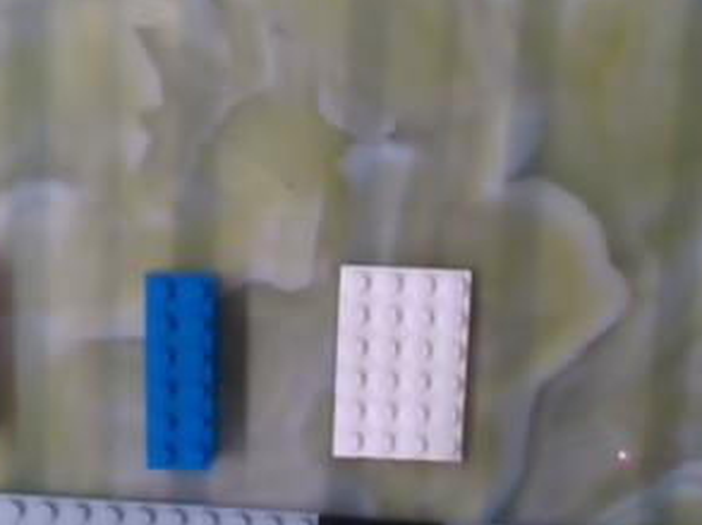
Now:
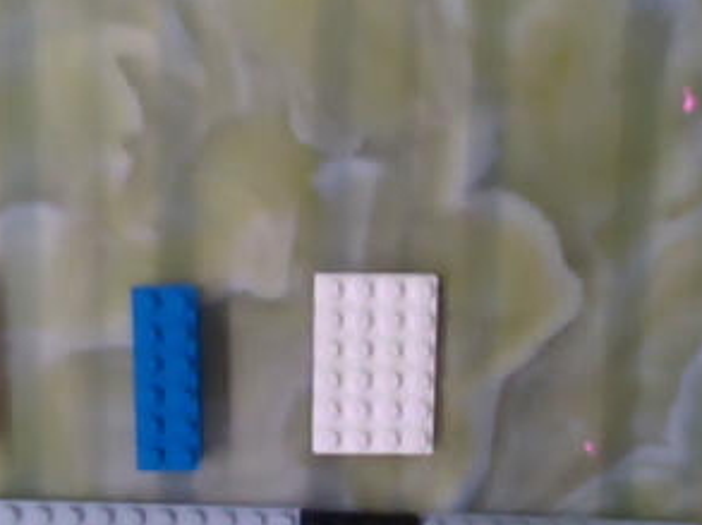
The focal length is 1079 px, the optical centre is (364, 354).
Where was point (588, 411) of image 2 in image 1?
[629, 420]
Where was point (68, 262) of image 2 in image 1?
[80, 245]
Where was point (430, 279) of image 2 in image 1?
[462, 274]
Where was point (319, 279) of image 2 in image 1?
[345, 271]
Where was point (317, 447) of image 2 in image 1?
[338, 449]
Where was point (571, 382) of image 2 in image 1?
[612, 389]
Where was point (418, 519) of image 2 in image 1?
out of view
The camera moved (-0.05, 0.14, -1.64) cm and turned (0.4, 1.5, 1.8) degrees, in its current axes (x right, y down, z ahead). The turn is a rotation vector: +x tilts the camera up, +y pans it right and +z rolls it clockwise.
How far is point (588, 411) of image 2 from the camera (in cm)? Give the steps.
In image 1: (629, 420)
Lens distortion: small
Without the rotation = (629, 420) rotated by (-0.4, -1.5, -1.8) degrees = (601, 419)
Parallax in x = 601 - 588 = 13 px
Pixels from centre = 601 - 364 = 237 px
Depth = (focal length · move right - pixels from centre · move ahead) / parallax = (1079 · (-0.05) - 237 · (-1.64)) / 13 = (-53.95 - (-388.68)) / 13 = 334.73 / 13 = 25.7 cm
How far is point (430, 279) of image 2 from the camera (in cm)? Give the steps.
In image 1: (462, 274)
Lens distortion: small
Without the rotation = (462, 274) rotated by (-0.4, -1.5, -1.8) degrees = (431, 279)
Parallax in x = 431 - 430 = 1 px, too small to triangulate
Depth ≈ 25.7 cm
